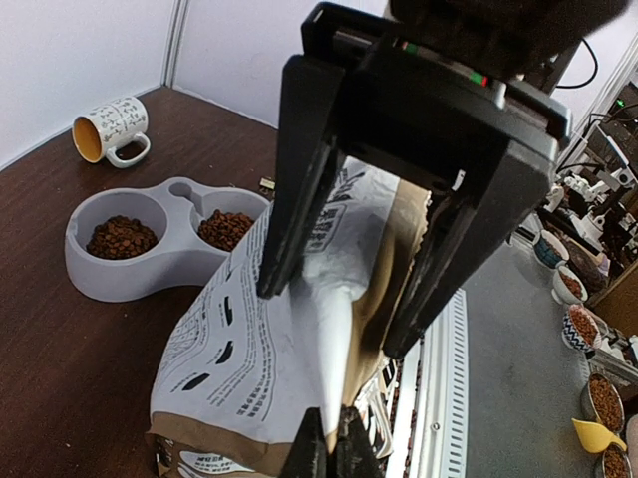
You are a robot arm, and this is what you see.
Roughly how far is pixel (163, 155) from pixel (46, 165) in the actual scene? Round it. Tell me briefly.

About 22 cm.

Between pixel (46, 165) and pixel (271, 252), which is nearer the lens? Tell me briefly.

Looks like pixel (271, 252).

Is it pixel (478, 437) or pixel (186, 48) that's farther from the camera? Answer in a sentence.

Pixel (186, 48) is the farther one.

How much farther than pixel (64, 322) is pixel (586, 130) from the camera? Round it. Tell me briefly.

Around 30 cm, I think.

